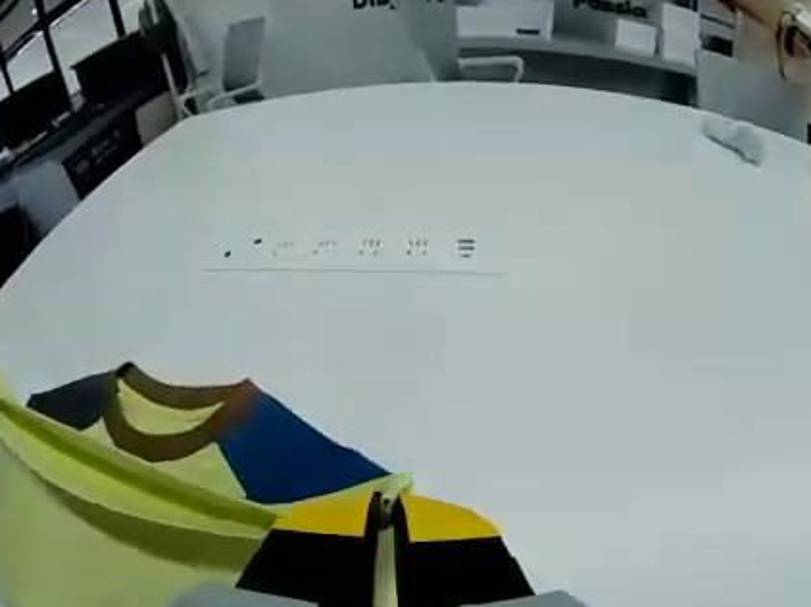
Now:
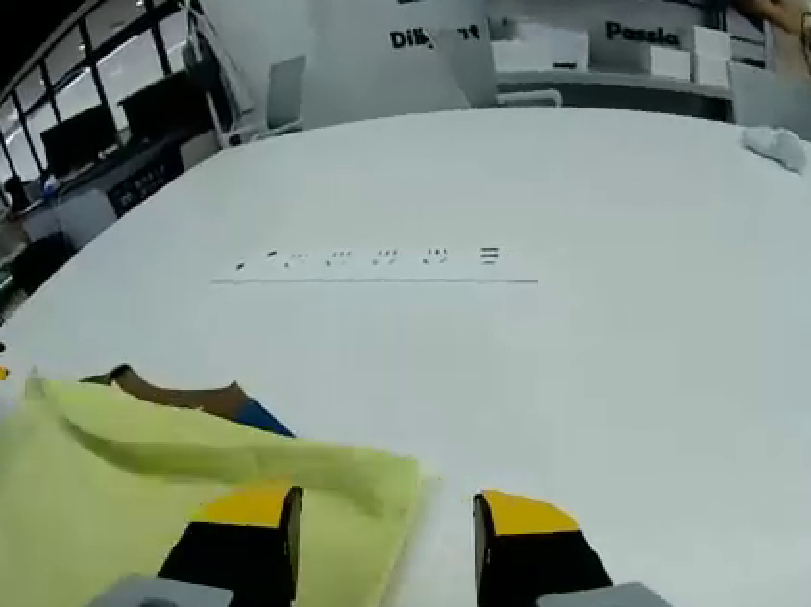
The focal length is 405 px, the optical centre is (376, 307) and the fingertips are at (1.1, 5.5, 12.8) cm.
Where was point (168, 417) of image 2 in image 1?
[184, 418]
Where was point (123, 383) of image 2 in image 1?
[130, 381]
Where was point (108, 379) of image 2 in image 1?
[113, 377]
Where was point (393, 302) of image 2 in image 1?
[381, 294]
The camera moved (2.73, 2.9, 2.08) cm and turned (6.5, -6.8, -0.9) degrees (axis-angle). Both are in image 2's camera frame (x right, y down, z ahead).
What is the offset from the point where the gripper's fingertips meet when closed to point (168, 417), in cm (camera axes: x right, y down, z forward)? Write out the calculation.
Same point in image 1: (184, 418)
Lens distortion: too large to triangulate
Depth by eye: about 21.5 cm
Right of the camera: about -12.6 cm
Down from the camera: about 6.6 cm
From the fingertips = (right, down, depth) - fingertips = (-12.6, 6.6, 21.5) - (1.1, 5.5, 12.8) = (-13.7, 1.1, 8.7) cm
Between the fingers? no
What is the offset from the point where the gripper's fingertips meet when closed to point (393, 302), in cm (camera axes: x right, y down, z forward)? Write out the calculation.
Same point in image 1: (381, 294)
Lens distortion: small
Without the rotation = (381, 294) rotated by (-6.5, 6.8, 0.9) degrees = (429, 341)
Disparity in y = 341 - 302 = 39 px
Pixels from centre = 341 - 307 = 34 px
Depth = (focal length * move down - pixels from centre * move ahead) / disparity = (405 * 2.9 - 34 * 2.08) / 39 = (1174.5 - 70.72) / 39 = 1103.78 / 39 = 28.3 cm
Right of the camera = (x - centre x) * depth / focal length = (393 - 376) * 28.3 / 405 = 1.2 cm
Down from the camera = (y - centre y) * depth / focal length = (302 - 307) * 28.3 / 405 = -0.3 cm
From the fingertips = (right, down, depth) - fingertips = (1.2, -0.3, 28.3) - (1.1, 5.5, 12.8) = (0.1, -5.8, 15.5) cm
Between the fingers? no
